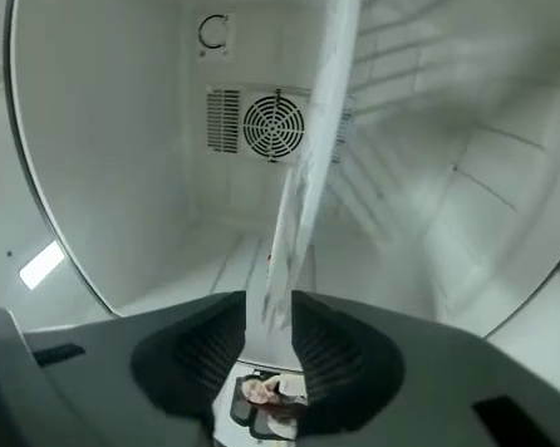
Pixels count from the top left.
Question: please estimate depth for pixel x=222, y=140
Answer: 242 mm

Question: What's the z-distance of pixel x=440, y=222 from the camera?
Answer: 227 mm

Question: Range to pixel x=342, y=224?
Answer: 298 mm

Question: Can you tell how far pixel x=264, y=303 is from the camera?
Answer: 221 mm

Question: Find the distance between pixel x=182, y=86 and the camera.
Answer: 195 mm

